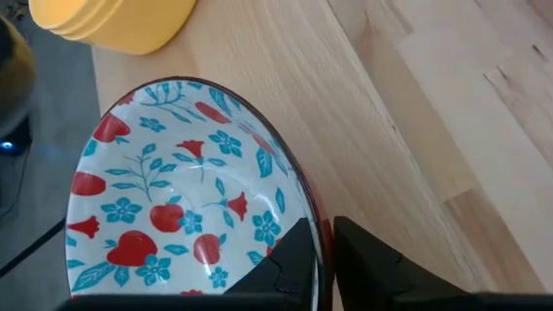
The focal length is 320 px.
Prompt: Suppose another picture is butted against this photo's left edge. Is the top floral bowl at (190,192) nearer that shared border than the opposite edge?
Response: Yes

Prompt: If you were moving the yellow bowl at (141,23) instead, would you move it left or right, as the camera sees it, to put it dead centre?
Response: Right

